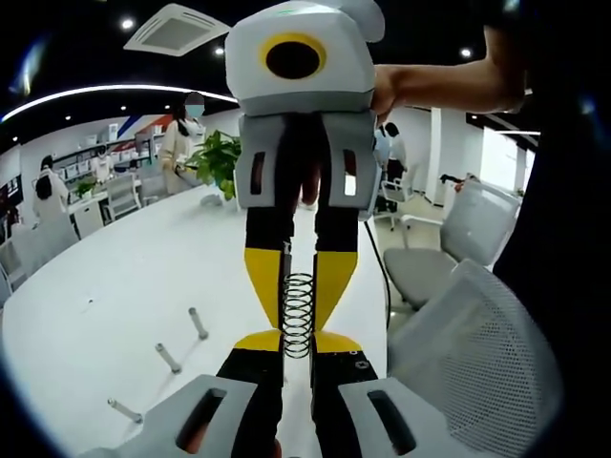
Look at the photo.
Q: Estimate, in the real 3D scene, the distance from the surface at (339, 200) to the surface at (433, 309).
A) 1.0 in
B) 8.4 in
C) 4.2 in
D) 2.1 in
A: B
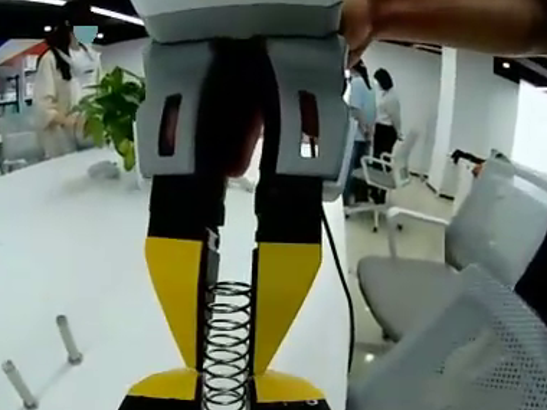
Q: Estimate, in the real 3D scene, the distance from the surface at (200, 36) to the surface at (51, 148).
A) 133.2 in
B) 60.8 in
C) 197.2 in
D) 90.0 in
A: B
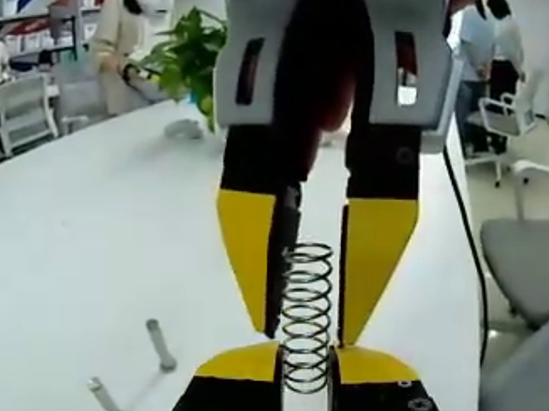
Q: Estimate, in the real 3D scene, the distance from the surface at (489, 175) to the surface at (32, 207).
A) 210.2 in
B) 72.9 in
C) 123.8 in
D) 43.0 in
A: C
